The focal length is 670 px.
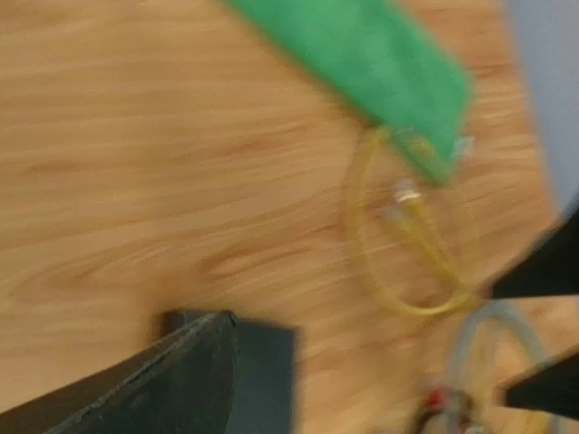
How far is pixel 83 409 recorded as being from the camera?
0.095 meters

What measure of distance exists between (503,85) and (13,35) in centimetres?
57.8

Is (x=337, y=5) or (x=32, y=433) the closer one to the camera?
(x=32, y=433)

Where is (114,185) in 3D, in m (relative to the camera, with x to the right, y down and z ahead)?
(-0.107, -0.019, 0.456)

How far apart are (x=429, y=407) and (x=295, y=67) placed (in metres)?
0.325

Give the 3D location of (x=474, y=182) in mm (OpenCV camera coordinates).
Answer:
(207, -39, 731)

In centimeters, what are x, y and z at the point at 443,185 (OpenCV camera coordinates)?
(15.8, -3.2, 67.7)

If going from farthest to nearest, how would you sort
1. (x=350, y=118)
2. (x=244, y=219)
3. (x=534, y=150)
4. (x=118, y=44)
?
(x=534, y=150)
(x=350, y=118)
(x=244, y=219)
(x=118, y=44)

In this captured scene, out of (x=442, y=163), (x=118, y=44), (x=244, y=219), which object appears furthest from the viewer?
(x=442, y=163)

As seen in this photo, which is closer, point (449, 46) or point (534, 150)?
point (449, 46)

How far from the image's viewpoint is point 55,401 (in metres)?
0.101

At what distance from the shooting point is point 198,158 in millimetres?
501

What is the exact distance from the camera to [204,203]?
497mm

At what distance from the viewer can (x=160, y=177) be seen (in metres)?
0.478

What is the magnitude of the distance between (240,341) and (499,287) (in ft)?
0.587

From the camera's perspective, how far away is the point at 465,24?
0.792 meters

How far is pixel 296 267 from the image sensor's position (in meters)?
0.536

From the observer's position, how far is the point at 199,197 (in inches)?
19.50

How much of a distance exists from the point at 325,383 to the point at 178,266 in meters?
0.151

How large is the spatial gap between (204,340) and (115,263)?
0.326 m

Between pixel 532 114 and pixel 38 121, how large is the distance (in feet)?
2.072

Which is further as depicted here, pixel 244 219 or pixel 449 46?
pixel 449 46

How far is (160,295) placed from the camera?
45.8 cm
